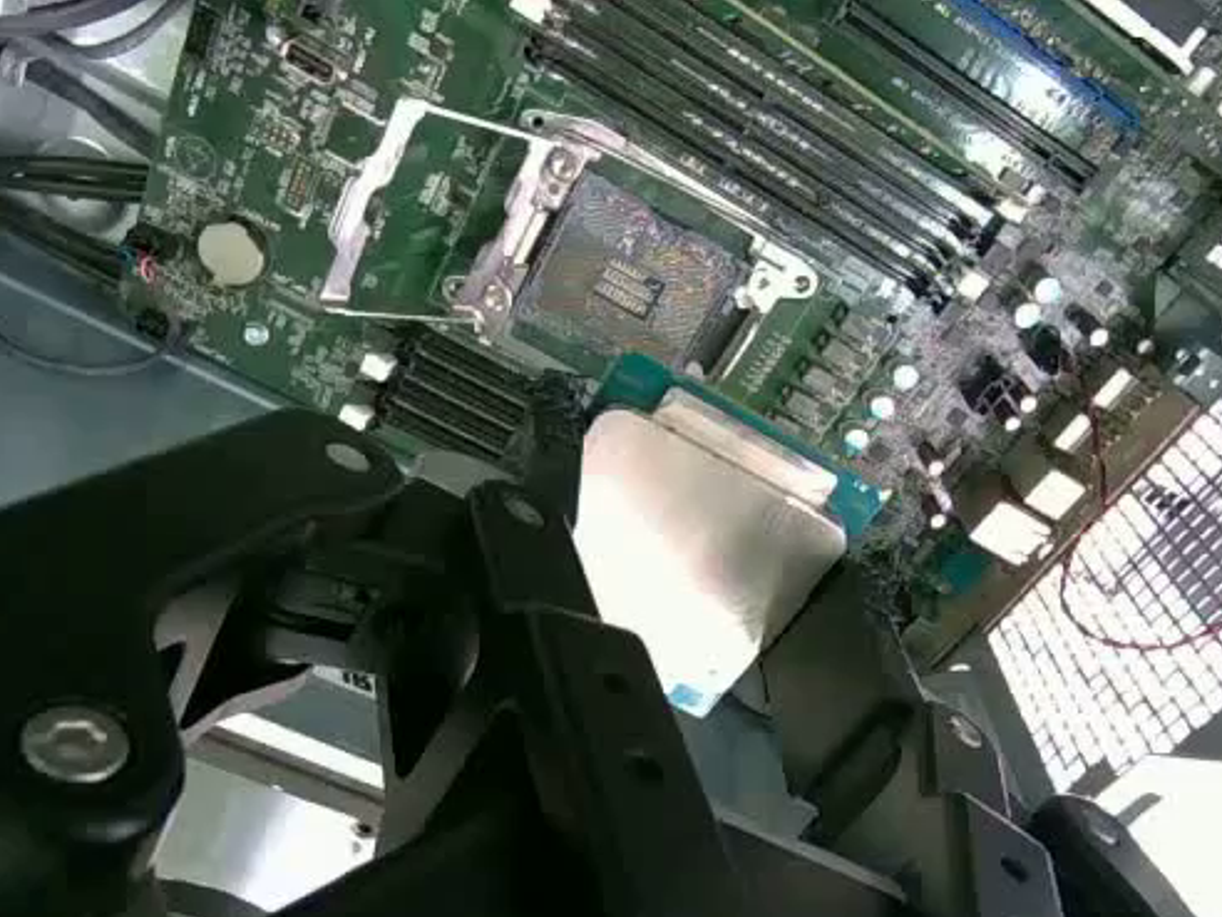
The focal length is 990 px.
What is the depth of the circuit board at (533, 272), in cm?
30.6
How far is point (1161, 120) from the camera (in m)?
0.25
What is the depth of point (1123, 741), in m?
0.27
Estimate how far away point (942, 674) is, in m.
0.34
